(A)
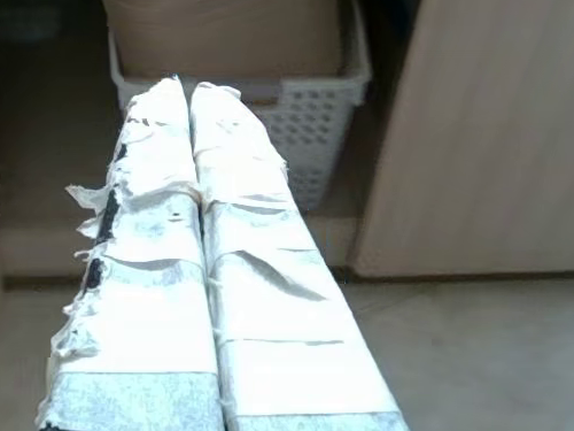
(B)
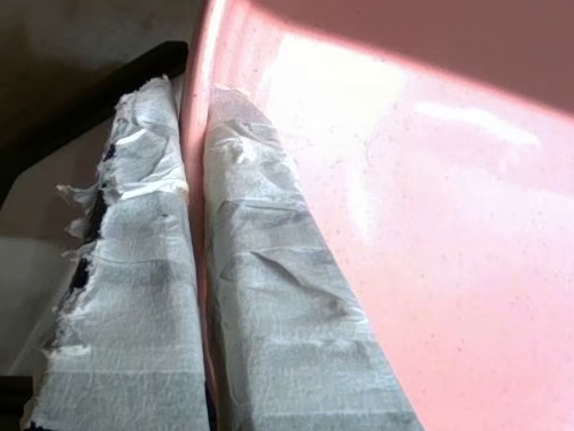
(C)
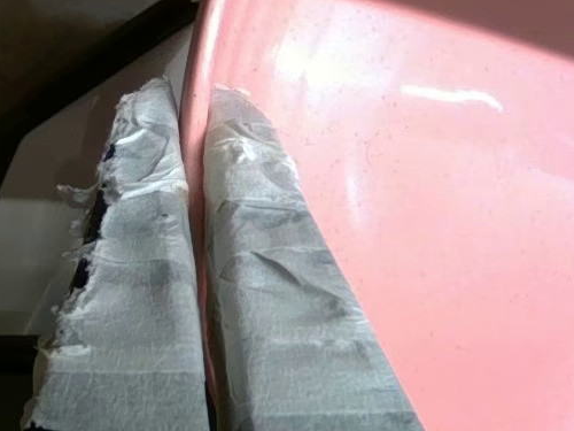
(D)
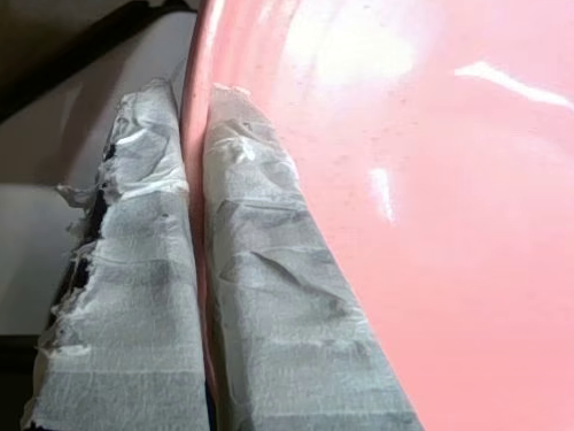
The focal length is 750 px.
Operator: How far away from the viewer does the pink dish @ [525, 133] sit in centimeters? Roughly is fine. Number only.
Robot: 19
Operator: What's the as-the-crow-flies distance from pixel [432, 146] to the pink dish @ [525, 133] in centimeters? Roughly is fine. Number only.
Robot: 3
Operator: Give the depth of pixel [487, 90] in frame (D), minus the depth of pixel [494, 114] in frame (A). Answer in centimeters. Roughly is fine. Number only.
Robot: -54
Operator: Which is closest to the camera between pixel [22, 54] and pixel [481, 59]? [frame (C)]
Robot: pixel [481, 59]
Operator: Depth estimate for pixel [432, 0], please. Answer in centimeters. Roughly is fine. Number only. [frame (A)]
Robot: 61
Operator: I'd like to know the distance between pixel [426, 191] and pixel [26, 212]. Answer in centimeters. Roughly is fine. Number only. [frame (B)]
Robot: 29
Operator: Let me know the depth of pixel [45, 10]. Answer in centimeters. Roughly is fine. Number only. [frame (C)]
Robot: 62
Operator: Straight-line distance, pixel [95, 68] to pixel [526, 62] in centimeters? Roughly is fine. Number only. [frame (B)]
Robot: 54
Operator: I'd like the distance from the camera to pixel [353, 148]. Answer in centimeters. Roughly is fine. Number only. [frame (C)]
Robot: 17
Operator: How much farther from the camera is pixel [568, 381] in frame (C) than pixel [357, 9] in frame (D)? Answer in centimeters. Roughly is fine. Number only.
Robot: 4
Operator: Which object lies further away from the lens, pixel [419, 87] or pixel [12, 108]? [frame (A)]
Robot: pixel [12, 108]
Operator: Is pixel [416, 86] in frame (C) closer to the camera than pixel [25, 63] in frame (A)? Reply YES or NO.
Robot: YES
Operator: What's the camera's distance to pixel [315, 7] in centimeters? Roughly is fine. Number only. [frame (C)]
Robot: 15
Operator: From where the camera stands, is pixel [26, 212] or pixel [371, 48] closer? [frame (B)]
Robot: pixel [371, 48]
